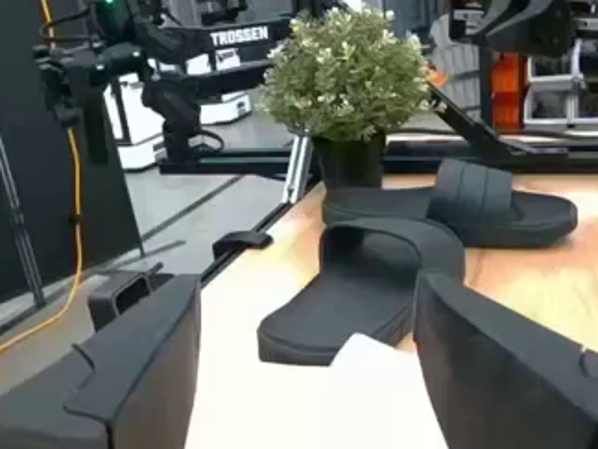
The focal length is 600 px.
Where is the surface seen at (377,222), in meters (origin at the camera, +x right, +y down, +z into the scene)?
(0.062, -0.002, 0.487)

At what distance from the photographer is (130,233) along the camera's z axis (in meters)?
2.985

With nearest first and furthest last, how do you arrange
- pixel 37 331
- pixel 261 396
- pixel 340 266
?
pixel 261 396
pixel 340 266
pixel 37 331

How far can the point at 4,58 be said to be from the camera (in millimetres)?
2329

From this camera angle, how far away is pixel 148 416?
0.072m

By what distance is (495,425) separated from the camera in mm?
81

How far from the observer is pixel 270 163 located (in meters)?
0.870

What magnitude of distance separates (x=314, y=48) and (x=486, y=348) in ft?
1.803

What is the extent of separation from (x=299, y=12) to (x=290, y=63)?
0.114m

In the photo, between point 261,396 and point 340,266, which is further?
point 340,266

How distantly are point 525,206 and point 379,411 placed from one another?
317 millimetres

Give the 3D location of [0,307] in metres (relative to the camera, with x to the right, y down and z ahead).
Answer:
(-1.235, 0.345, 2.377)

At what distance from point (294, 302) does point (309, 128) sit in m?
0.215

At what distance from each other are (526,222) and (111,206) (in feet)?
8.514

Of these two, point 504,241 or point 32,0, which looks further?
point 32,0

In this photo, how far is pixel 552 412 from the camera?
0.068 m

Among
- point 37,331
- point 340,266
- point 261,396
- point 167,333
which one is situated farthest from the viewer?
point 37,331

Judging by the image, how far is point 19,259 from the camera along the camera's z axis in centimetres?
245.5

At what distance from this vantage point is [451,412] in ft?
0.306

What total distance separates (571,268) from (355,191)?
219 mm

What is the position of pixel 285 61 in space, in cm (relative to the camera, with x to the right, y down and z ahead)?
(-1.6, -17.4, 63.1)

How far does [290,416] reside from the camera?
0.337 m

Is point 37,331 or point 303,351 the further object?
point 37,331
